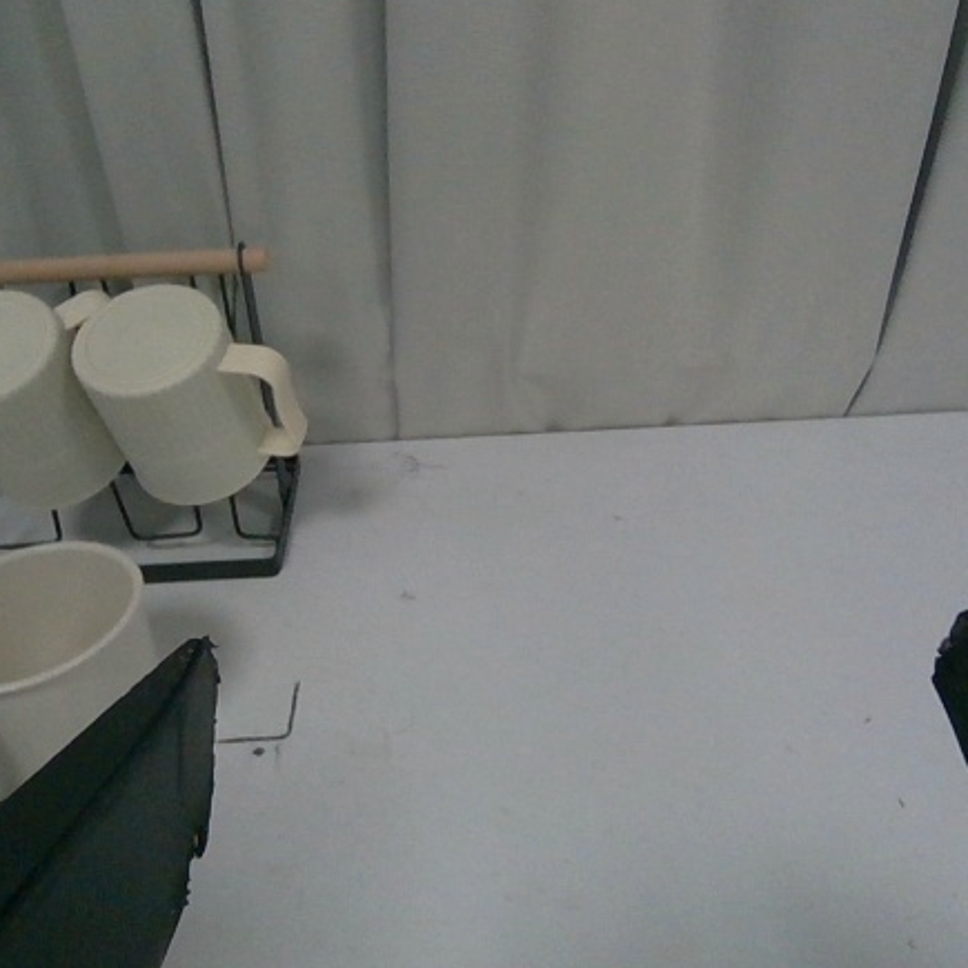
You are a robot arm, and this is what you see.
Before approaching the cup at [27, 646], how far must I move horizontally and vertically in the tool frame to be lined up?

Shift 21.8 cm to the left and 22.1 cm down.

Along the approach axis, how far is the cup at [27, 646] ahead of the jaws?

23.5 cm.

